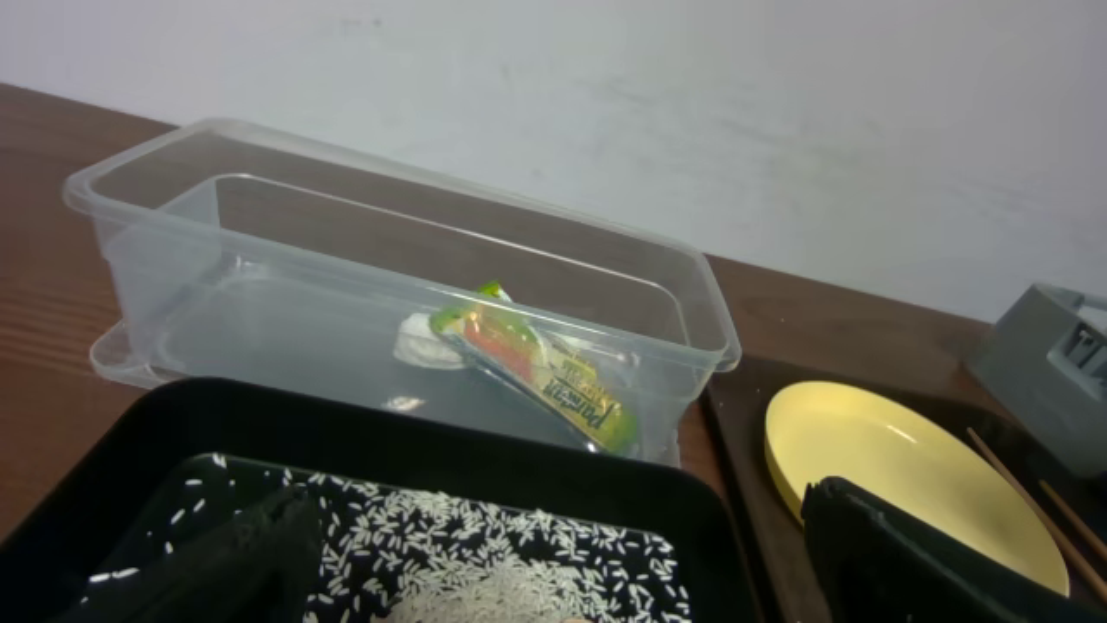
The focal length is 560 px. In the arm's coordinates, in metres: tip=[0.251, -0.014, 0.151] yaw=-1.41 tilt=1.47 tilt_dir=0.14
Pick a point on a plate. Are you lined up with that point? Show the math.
Plate: at (843, 433)
Where the gripper would land, going straight down: below the picture
Error right in the picture ≈ 0.258 m
Error up in the picture ≈ 0.236 m
Picture right, in the arm's axes = (cos(yaw), sin(yaw)) = (cos(-1.41), sin(-1.41)) = (0.160, -0.987)
Picture up, in the arm's axes = (-sin(yaw), cos(yaw)) = (0.987, 0.160)
Move = error right × picture right + error up × picture up = 0.258 × (0.160, -0.987) + 0.236 × (0.987, 0.160) = (0.274, -0.217) m
Target = tip + move = (0.251, -0.014) + (0.274, -0.217) = (0.525, -0.231) m
Distance to move = √(0.274² + (-0.217)²) = 0.350 m
Lined up (within 0.02 m)? 0.350 ≥ 0.02, so no
